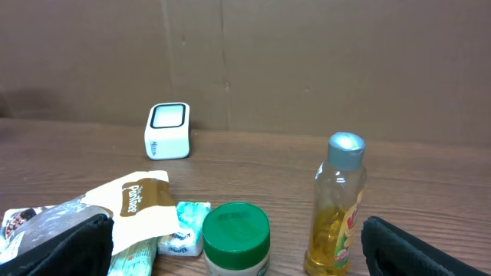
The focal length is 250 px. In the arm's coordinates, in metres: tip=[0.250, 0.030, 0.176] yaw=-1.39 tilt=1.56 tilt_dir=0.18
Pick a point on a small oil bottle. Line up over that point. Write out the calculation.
Small oil bottle: pixel (341, 172)
Spot straight below the gripper: below the picture
Offset right in the picture: about 0.085 m
Offset up in the picture: about 0.117 m
Picture right, in the arm's axes = (cos(yaw), sin(yaw)) = (cos(-1.39), sin(-1.39)) = (0.180, -0.984)
Picture up, in the arm's axes = (-sin(yaw), cos(yaw)) = (0.984, 0.180)
Move = offset right * picture right + offset up * picture up = 0.085 * (0.180, -0.984) + 0.117 * (0.984, 0.180) = (0.130, -0.063) m
Target = tip + move = (0.250, 0.030) + (0.130, -0.063) = (0.380, -0.033) m
Distance to move = sqrt(0.130^2 + (-0.063)^2) = 0.144 m
Lined up before the move (within 0.02 m)? 0.144 >= 0.02, so no
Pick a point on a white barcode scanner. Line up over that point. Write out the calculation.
White barcode scanner: pixel (167, 130)
Spot straight below the gripper: below the picture
Offset right in the picture: about -0.162 m
Offset up in the picture: about 0.395 m
Picture right, in the arm's axes = (cos(yaw), sin(yaw)) = (cos(-1.39), sin(-1.39)) = (0.180, -0.984)
Picture up, in the arm's axes = (-sin(yaw), cos(yaw)) = (0.984, 0.180)
Move = offset right * picture right + offset up * picture up = -0.162 * (0.180, -0.984) + 0.395 * (0.984, 0.180) = (0.360, 0.231) m
Target = tip + move = (0.250, 0.030) + (0.360, 0.231) = (0.610, 0.261) m
Distance to move = sqrt(0.360^2 + 0.231^2) = 0.428 m
Lined up before the move (within 0.02 m)? 0.428 >= 0.02, so no
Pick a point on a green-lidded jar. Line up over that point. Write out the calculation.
Green-lidded jar: pixel (235, 225)
Spot straight below the gripper: below the picture
Offset right in the picture: about -0.009 m
Offset up in the picture: about 0.104 m
Picture right, in the arm's axes = (cos(yaw), sin(yaw)) = (cos(-1.39), sin(-1.39)) = (0.180, -0.984)
Picture up, in the arm's axes = (-sin(yaw), cos(yaw)) = (0.984, 0.180)
Move = offset right * picture right + offset up * picture up = -0.009 * (0.180, -0.984) + 0.104 * (0.984, 0.180) = (0.101, 0.028) m
Target = tip + move = (0.250, 0.030) + (0.101, 0.028) = (0.351, 0.058) m
Distance to move = sqrt(0.101^2 + 0.028^2) = 0.105 m
Lined up before the move (within 0.02 m)? 0.105 >= 0.02, so no
